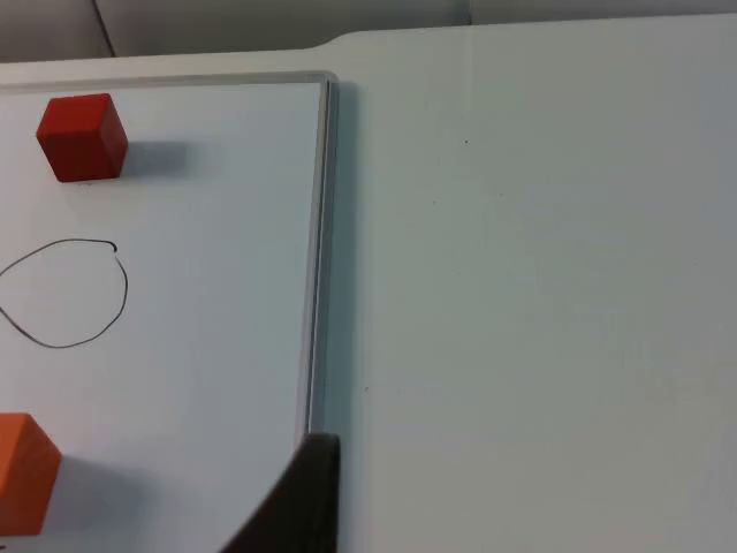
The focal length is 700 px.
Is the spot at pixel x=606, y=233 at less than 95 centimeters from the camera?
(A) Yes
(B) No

(A)

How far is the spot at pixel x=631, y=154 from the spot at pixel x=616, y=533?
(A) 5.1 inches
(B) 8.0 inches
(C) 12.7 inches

(C)

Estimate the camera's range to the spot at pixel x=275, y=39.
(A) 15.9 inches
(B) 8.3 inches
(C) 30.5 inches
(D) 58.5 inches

(C)

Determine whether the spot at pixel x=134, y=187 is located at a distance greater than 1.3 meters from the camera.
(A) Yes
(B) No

(B)

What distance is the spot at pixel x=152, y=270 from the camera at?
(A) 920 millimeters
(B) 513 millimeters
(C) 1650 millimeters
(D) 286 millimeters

(B)

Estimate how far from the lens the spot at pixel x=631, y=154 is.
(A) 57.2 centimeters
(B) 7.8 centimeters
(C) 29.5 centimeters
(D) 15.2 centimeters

(A)

